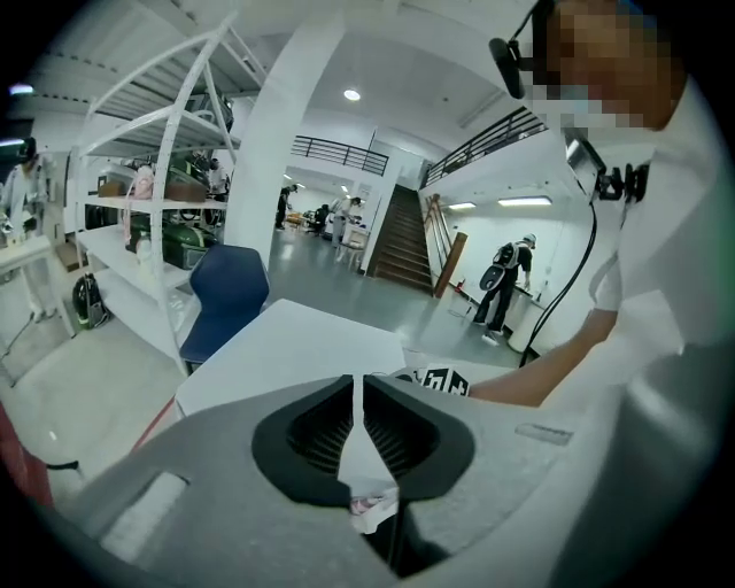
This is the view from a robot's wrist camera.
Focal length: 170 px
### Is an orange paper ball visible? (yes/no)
No

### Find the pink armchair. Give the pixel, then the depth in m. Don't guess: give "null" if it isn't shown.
null

### What's the length of the vector from the spot at (507, 302) to the spot at (278, 167) (m)? Just the number.
3.20

### Checking: how far is the blue chair at pixel (230, 293) from the spot at (463, 173) (m)? Just the number. Don't guess: give "null" if it isn't shown.
4.34

### Estimate how far from the lens the spot at (231, 198) is. (Unit: m) Just the number.
0.81

